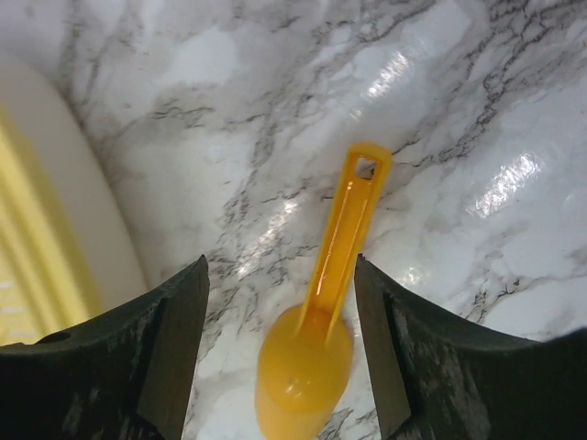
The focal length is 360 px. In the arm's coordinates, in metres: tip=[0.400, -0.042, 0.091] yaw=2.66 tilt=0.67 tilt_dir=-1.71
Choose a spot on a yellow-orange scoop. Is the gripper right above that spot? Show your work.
Yellow-orange scoop: at (306, 350)
Spot straight below the gripper: (317, 225)
Gap right in the image: about 0.001 m
Gap up in the image: about -0.066 m
Image right, in the arm's axes = (cos(yaw), sin(yaw)) = (cos(2.66), sin(2.66)) = (-0.886, 0.463)
Image up, in the arm's axes = (-sin(yaw), cos(yaw)) = (-0.463, -0.886)
Move = gap right * image right + gap up * image up = 0.001 * (-0.886, 0.463) + (-0.066) * (-0.463, -0.886) = (0.030, 0.059) m
Goal = tip + move = (0.400, -0.042) + (0.030, 0.059) = (0.430, 0.017) m
Distance to move = sqrt(0.030^2 + 0.059^2) = 0.066 m
Lined up (within 0.02 m)? 0.066 >= 0.02, so no
